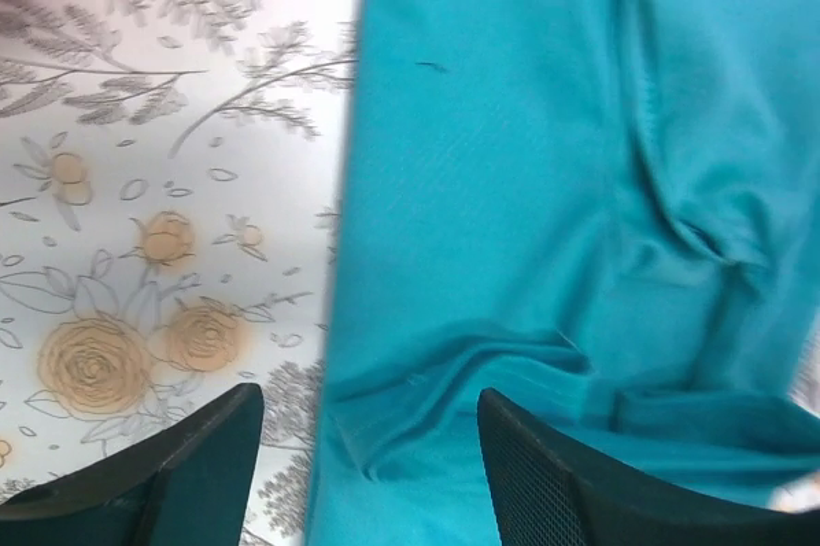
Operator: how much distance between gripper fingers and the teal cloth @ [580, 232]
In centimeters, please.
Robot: 12.3 cm
